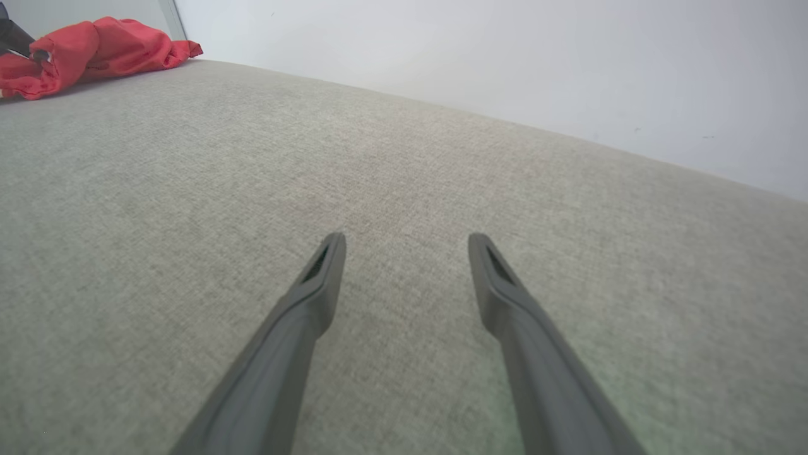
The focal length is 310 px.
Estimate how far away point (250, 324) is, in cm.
9.3
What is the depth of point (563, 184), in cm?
16.0
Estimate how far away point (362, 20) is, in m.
0.466
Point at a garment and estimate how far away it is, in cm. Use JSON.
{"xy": [108, 48], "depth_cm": 28.3}
